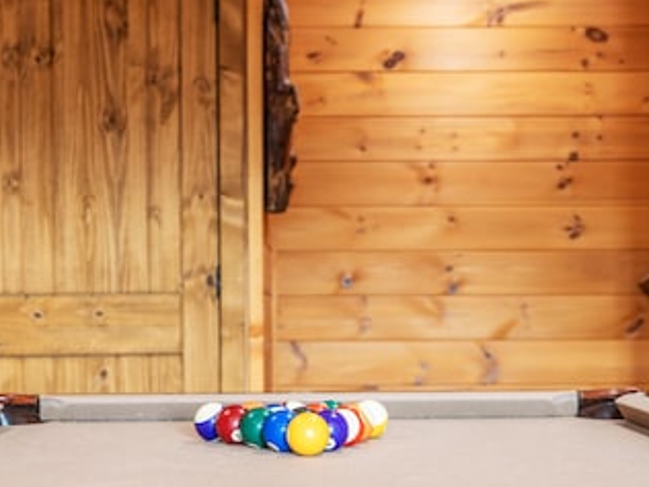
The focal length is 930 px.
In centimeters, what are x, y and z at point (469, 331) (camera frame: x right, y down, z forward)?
(57, 35, 365)

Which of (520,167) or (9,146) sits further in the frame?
(520,167)

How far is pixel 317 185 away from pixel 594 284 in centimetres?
117

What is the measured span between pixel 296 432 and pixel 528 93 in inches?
103

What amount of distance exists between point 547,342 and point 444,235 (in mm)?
588

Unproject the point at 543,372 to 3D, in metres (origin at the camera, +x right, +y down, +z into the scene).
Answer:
(0.87, 0.52, 3.66)

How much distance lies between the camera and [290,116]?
304cm

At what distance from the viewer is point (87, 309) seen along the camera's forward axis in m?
2.87

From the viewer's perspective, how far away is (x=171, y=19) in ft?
9.62

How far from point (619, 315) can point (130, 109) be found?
205 centimetres

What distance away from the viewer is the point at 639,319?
3663 millimetres

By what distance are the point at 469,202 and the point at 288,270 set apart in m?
0.77

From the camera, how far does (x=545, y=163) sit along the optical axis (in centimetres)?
371

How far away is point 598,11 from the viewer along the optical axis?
3742 mm

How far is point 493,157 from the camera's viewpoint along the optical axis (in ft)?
12.1

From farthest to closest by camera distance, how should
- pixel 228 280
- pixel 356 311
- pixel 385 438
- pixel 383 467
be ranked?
pixel 356 311 > pixel 228 280 > pixel 385 438 > pixel 383 467

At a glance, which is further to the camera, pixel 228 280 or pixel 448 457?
pixel 228 280

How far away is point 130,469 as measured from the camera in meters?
1.28

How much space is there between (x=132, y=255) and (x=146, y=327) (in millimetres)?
229

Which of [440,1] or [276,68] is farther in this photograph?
[440,1]

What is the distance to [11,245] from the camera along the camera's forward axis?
9.48 ft

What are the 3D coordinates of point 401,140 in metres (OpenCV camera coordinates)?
(0.30, -0.40, 3.70)

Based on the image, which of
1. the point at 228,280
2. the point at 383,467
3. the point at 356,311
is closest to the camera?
the point at 383,467
